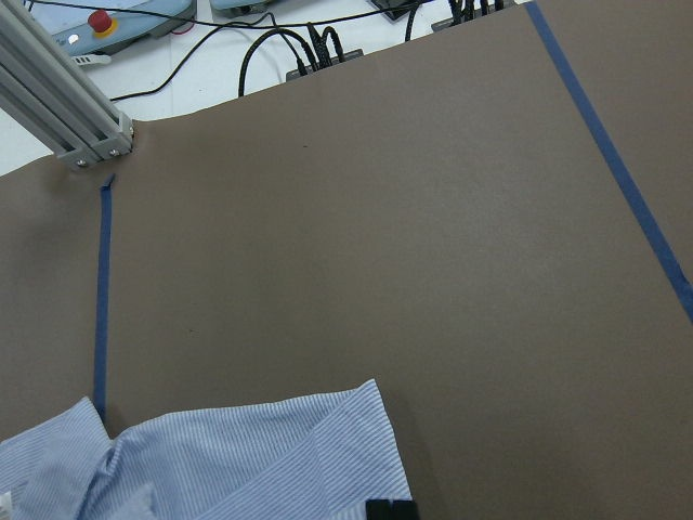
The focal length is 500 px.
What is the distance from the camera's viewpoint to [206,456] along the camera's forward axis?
0.326m

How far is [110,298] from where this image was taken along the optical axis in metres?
0.400

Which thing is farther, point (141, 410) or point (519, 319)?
point (141, 410)

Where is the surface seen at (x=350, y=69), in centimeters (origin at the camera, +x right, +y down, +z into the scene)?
(0.2, -16.9, 45.0)

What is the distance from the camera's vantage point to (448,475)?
292 mm

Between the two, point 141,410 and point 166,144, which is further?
point 166,144

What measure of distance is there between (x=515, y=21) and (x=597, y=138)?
139 mm

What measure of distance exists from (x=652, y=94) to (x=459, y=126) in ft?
0.462

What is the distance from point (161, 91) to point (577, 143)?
0.518 meters

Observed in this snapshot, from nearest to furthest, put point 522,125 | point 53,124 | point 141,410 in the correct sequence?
1. point 141,410
2. point 522,125
3. point 53,124

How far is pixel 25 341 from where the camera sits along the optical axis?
1.311 ft

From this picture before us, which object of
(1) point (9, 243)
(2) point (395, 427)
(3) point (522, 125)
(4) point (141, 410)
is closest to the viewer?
(2) point (395, 427)

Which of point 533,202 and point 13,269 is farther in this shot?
point 13,269

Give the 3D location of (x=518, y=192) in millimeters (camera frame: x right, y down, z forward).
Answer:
(123, -48, 361)

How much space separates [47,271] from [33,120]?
0.125 metres

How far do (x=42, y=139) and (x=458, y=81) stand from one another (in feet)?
1.165

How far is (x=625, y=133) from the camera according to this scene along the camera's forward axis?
14.24 inches

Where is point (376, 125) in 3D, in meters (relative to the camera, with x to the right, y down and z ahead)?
(0.024, -0.111, 0.417)

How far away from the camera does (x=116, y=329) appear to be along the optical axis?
15.21 inches

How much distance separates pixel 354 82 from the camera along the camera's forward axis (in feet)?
1.449

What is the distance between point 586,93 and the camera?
384mm

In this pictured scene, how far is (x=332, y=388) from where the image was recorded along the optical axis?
0.330 m

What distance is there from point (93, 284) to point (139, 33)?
1.409 feet
